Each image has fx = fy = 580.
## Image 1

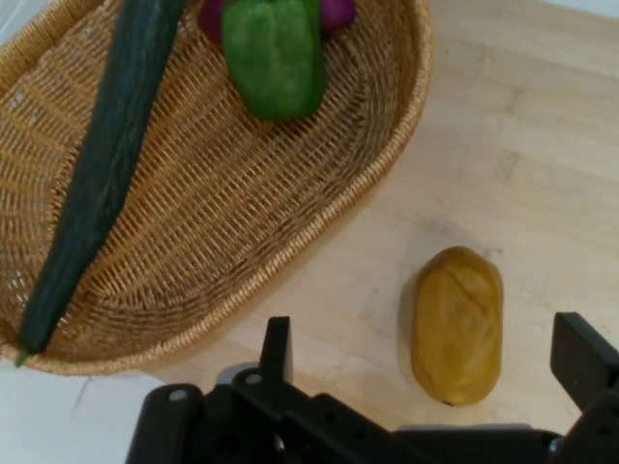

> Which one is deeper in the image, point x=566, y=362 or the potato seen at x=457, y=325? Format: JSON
{"result": "potato seen at x=457, y=325"}
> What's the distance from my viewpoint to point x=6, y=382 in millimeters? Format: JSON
{"result_mm": 425}
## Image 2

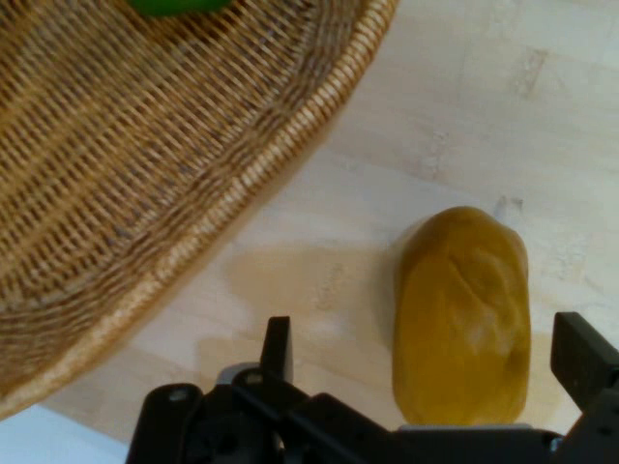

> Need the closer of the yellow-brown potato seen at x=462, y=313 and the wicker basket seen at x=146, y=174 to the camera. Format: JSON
{"result": "yellow-brown potato"}
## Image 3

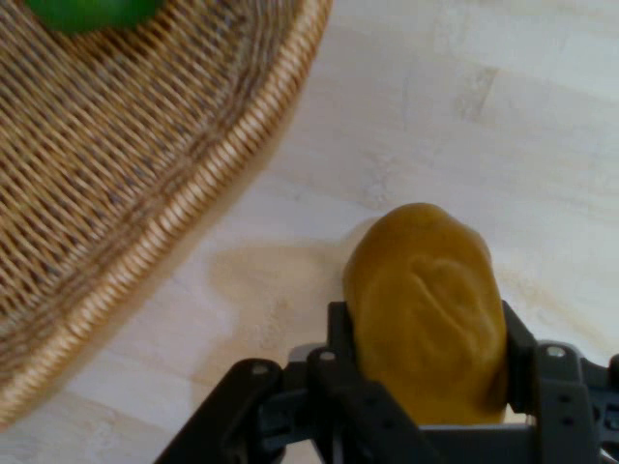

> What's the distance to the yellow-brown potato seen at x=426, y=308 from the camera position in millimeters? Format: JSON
{"result_mm": 157}
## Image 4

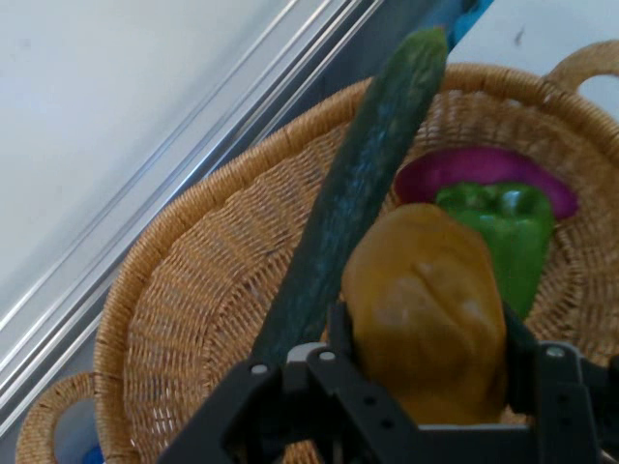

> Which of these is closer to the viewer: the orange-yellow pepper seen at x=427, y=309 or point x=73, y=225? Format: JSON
{"result": "orange-yellow pepper seen at x=427, y=309"}
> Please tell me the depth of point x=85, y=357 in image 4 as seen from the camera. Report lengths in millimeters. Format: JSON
{"result_mm": 514}
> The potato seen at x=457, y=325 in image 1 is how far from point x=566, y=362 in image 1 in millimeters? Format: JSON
{"result_mm": 164}
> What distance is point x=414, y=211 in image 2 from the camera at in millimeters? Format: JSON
{"result_mm": 267}
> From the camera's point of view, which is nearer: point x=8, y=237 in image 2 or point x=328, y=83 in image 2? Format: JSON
{"result": "point x=328, y=83 in image 2"}
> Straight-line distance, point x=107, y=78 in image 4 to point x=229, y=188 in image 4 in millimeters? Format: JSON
{"result_mm": 178}
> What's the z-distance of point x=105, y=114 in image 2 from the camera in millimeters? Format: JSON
{"result_mm": 291}
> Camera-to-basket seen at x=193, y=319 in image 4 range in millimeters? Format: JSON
{"result_mm": 437}
